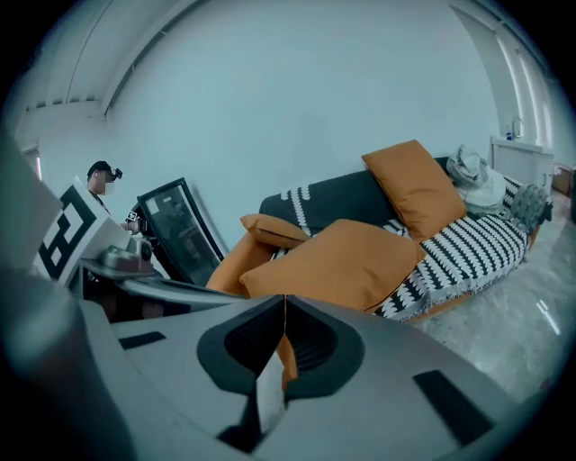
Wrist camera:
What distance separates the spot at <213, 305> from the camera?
approximately 0.077 m
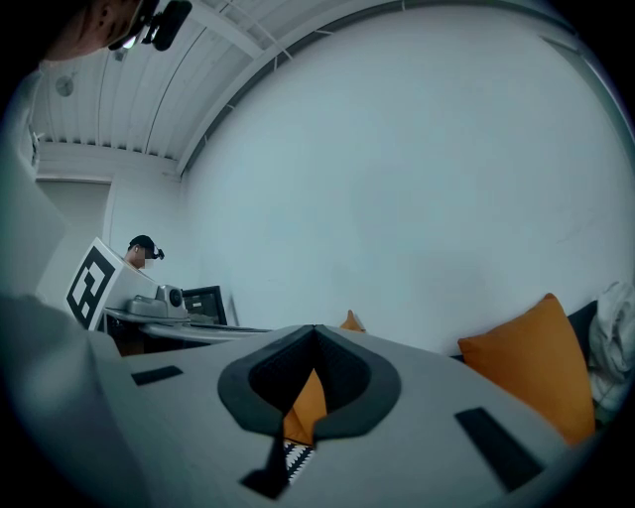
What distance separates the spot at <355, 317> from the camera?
approximately 0.517 m
